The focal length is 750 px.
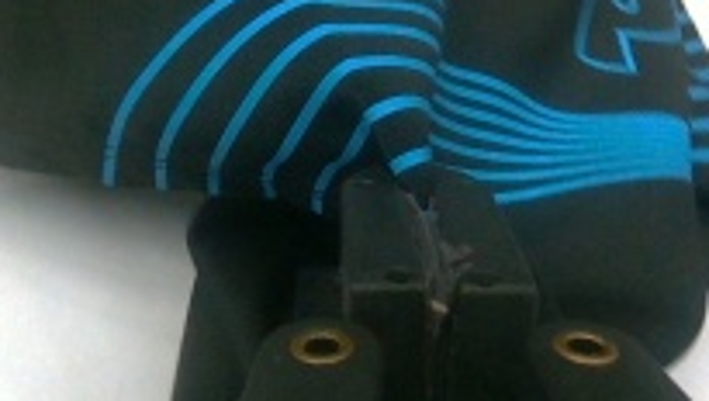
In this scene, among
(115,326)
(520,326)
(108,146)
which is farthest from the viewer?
(115,326)

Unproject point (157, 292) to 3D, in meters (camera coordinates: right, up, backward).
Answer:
(-0.044, -0.020, -0.167)

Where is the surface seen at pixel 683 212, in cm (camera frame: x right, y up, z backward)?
(7.2, -0.3, -16.7)

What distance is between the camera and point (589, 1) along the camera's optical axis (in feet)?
0.596

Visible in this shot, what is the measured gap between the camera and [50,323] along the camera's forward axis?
0.159 m

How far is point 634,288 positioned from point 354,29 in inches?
3.08

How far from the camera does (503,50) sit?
0.172m

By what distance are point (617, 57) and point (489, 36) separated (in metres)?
0.032

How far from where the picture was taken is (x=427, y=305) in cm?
8.0

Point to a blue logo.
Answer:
(620, 12)

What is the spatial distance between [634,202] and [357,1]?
0.244 ft

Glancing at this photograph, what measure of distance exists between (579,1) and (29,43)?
12.4 centimetres

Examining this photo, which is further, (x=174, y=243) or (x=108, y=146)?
(x=174, y=243)

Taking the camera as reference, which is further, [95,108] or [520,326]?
[95,108]

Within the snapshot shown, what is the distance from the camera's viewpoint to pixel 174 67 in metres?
0.141

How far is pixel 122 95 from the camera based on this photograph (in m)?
0.138

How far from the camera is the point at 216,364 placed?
0.445 ft

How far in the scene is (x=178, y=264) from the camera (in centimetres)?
17.2
